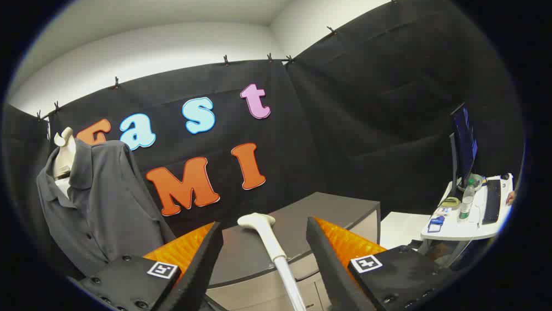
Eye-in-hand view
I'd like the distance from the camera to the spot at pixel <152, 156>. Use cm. About 82.0 cm
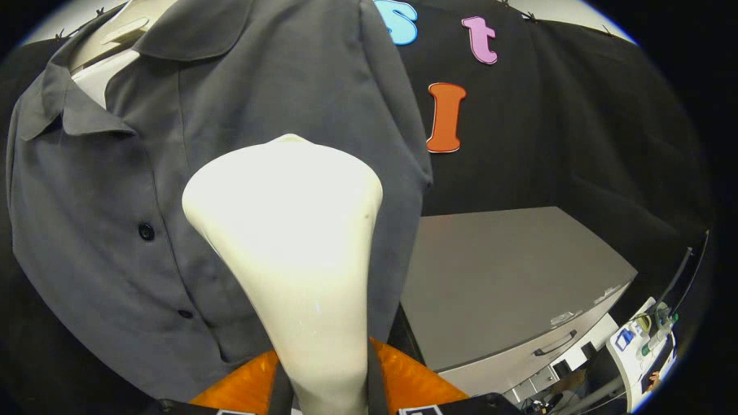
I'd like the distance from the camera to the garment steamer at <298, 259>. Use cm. About 10.1 cm
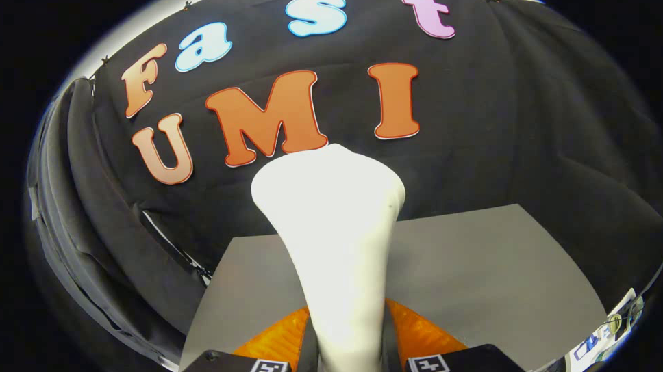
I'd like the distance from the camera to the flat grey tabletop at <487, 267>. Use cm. About 19.5 cm
